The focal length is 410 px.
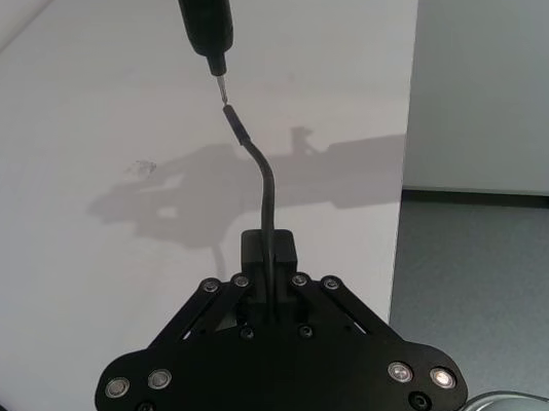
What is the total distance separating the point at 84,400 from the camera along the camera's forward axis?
0.24 m

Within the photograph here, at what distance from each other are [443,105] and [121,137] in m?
0.86

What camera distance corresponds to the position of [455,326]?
1040mm

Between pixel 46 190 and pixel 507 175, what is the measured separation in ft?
3.87

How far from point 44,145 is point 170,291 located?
22.7 cm

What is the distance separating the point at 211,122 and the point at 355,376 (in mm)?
328

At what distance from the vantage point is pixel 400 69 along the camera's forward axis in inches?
17.09

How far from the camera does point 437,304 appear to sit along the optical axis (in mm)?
1079

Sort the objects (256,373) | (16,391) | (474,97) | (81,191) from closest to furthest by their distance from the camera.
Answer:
(256,373), (16,391), (81,191), (474,97)

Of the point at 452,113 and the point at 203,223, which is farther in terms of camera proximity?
the point at 452,113

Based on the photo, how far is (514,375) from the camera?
959mm

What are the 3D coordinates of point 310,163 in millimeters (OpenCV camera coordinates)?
(31, -36, 351)

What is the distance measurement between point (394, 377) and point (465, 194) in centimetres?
134.2

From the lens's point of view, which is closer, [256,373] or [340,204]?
[256,373]

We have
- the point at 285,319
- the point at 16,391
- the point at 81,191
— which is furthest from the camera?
the point at 81,191

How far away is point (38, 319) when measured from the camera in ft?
0.90

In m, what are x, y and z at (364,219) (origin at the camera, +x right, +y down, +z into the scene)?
(0.068, 0.011, 0.310)

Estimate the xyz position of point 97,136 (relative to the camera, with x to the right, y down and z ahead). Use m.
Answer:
(-0.177, -0.069, 0.396)

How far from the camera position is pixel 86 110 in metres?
0.42

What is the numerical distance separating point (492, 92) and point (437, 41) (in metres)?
0.20

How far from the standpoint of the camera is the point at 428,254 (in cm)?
118.1

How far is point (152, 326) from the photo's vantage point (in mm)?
263

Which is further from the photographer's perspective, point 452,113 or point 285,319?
point 452,113
